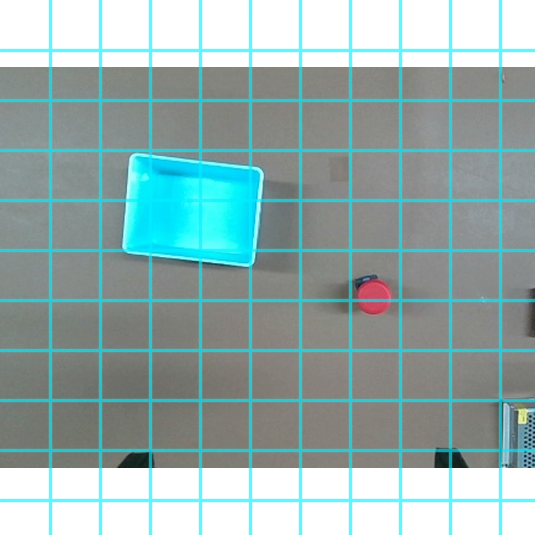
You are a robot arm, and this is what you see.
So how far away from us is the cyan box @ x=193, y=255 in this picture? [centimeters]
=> About 54.6 cm.
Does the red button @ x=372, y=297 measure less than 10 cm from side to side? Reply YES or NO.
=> YES.
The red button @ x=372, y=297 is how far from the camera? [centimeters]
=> About 52.1 cm.
